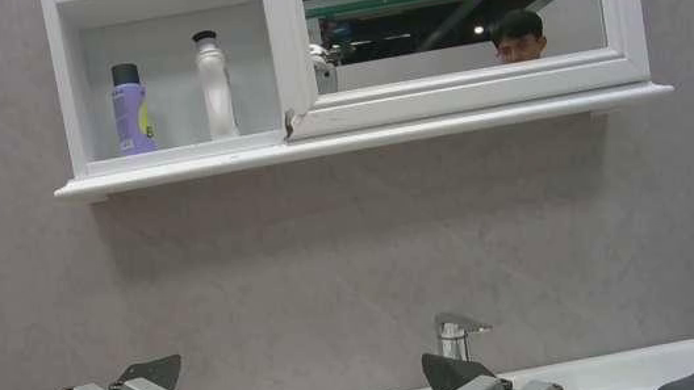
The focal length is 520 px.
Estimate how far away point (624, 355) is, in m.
0.778
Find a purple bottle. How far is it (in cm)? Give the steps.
Pixel: (134, 130)
Opposite edges: (124, 63), (138, 153)
Apparent size = sqrt((138 - 124)^2 + (153 - 63)^2) = 91 px
Physical size ≈ 11.7 cm
Depth = focal length * physical size / apparent size = 520 * 11.7 / 91 = 66.9 cm
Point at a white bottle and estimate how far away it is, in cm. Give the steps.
Pixel: (210, 55)
Opposite edges: (205, 32), (224, 137)
Apparent size = sqrt((224 - 205)^2 + (137 - 32)^2) = 107 px
Physical size ≈ 14.0 cm
Depth = focal length * physical size / apparent size = 520 * 14.0 / 107 = 68.0 cm
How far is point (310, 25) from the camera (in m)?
0.665
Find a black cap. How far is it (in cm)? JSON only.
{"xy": [125, 74], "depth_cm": 66.2}
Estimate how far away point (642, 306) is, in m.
0.790
